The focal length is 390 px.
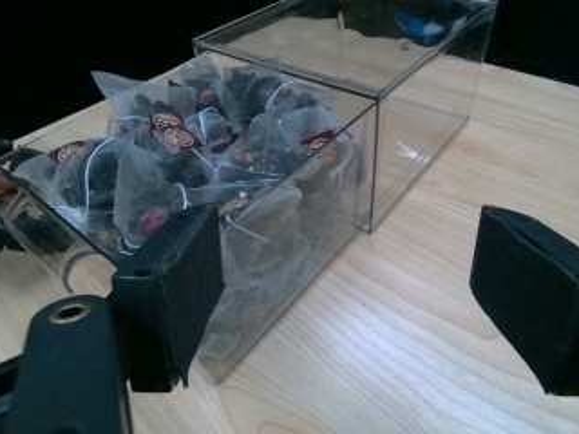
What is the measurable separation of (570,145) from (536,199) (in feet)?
0.298

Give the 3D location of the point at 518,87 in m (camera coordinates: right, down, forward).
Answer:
(0.252, -0.142, 0.415)

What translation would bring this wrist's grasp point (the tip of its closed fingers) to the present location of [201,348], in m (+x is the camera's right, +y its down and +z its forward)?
(-0.057, 0.056, 0.078)

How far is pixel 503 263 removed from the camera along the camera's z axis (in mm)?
86

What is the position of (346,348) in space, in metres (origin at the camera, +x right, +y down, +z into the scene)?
(0.033, 0.076, 0.225)

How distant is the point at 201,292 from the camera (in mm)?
88

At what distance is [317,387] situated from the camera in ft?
0.692

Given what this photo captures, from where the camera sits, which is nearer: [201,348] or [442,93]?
[201,348]

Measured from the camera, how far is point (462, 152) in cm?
34.2

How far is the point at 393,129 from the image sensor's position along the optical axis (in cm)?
24.2

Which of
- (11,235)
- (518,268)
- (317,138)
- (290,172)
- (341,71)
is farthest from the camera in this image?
(341,71)

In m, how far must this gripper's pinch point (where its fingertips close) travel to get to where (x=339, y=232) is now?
0.146

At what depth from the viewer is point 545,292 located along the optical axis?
0.072 metres

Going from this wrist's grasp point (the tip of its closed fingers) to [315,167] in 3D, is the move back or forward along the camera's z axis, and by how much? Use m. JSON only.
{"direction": "forward", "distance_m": 0.088}

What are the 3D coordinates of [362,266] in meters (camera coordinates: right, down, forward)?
(0.050, 0.034, 0.264)

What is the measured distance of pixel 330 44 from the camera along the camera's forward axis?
400mm

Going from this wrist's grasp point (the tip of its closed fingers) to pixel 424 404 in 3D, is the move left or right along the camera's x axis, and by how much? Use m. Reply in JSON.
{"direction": "right", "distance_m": 0.054}

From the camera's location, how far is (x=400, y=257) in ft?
0.877

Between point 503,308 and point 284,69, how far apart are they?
0.651ft

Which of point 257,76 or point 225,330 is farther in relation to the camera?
point 257,76

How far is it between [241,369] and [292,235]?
81mm

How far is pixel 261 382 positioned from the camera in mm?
216

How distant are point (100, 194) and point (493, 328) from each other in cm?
23.3

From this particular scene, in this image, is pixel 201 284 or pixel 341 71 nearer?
pixel 201 284

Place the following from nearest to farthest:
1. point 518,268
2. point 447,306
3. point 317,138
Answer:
point 518,268 → point 317,138 → point 447,306

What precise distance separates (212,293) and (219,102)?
179 millimetres

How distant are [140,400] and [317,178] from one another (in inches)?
6.03
